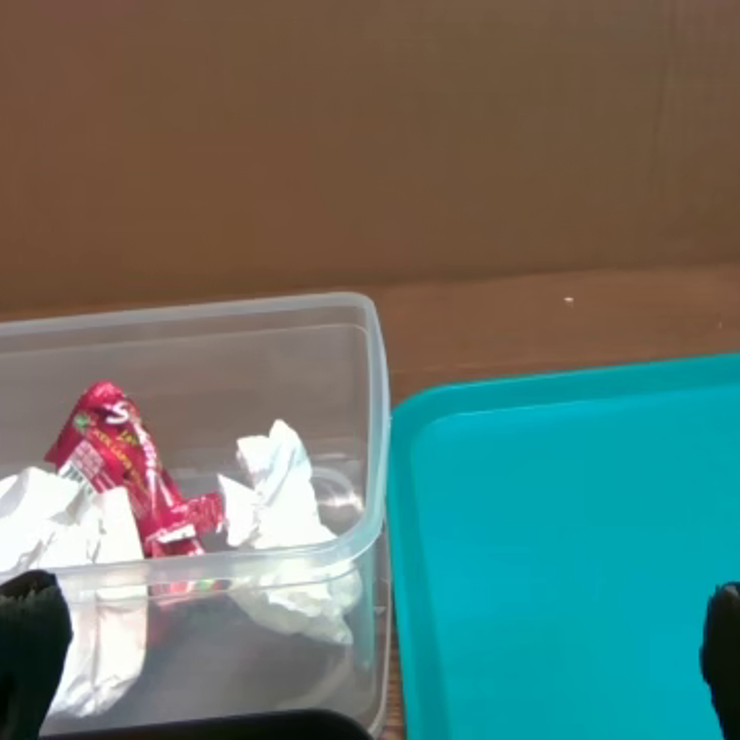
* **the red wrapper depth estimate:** 34.2 cm
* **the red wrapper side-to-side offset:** 14.5 cm to the left
